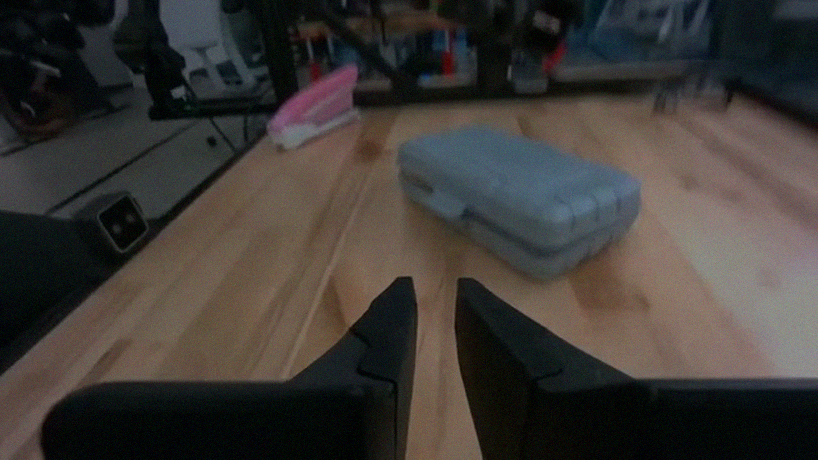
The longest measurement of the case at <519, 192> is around 8.0 inches.
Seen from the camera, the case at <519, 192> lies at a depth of 11.9 inches.
